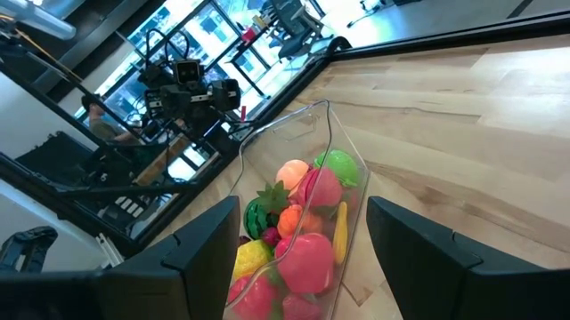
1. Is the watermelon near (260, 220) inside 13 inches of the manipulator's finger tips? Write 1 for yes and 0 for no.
1
